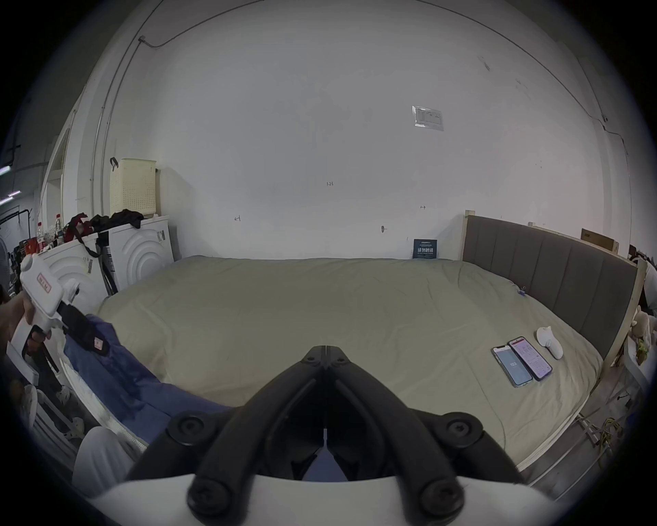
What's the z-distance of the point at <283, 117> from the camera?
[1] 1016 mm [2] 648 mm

[1] 1016 mm

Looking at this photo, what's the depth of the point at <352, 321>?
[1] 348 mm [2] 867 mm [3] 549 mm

[3] 549 mm

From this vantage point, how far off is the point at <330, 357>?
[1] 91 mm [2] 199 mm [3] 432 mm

[1] 91 mm

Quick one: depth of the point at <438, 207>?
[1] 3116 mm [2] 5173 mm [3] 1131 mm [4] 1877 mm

[3] 1131 mm

